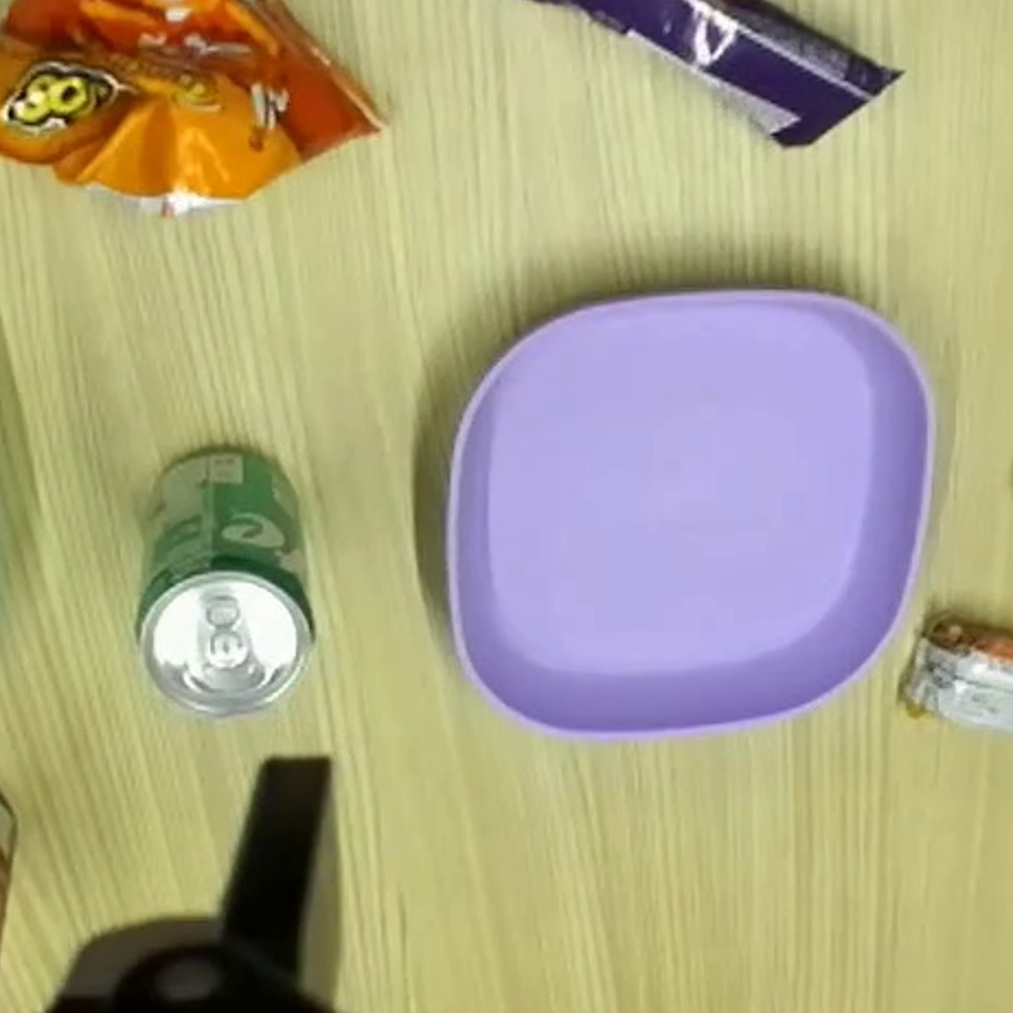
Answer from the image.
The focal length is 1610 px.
To get the purple-wrapped bar centred in the shot as soon as possible, should the camera turn left or right?
[A] right
[B] left
A
Seen through the front of a slide of this image, which side holds the purple plate @ x=693, y=498, left or right?
[A] right
[B] left
A
If this photo were mirrored left to right, would the purple-wrapped bar end up on the left half?
[A] yes
[B] no
A
Say someone nudges the purple plate @ x=693, y=498 straight away from the middle of the picture. Would it slide right or left?
[A] right
[B] left
A
